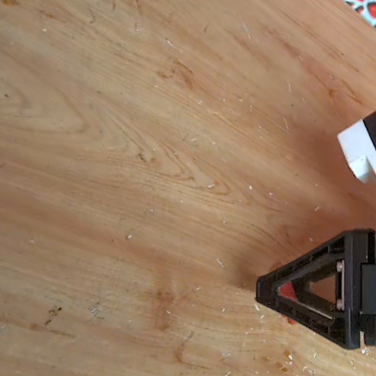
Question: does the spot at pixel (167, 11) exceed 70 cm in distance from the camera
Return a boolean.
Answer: false

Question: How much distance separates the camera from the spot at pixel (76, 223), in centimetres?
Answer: 32.0 cm

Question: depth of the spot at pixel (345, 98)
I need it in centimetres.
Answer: 48.4 cm

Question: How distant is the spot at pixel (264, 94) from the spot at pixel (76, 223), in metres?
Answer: 0.204 m

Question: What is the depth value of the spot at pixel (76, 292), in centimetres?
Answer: 30.0 cm

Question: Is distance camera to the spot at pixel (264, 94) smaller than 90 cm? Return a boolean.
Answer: true

